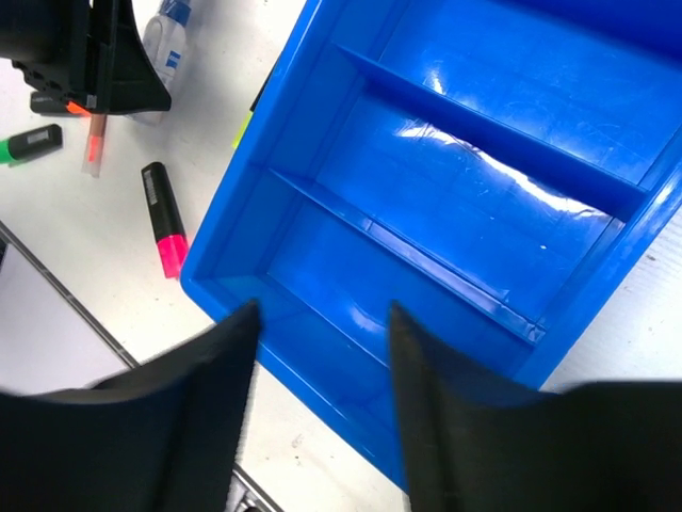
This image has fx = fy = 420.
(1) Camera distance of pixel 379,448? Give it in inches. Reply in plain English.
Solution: The estimated depth of pixel 379,448 from the camera is 8.4 inches.
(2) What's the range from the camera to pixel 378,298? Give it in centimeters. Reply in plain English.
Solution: The distance between the lens and pixel 378,298 is 29.1 centimeters.
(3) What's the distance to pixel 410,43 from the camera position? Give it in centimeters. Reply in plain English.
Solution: Measured from the camera, pixel 410,43 is 27.8 centimeters away.
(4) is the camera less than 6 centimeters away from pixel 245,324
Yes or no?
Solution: No.
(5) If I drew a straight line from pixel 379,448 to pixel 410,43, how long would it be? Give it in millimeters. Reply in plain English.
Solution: The Euclidean distance from pixel 379,448 to pixel 410,43 measures 253 millimeters.
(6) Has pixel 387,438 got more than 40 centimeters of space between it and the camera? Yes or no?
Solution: No.
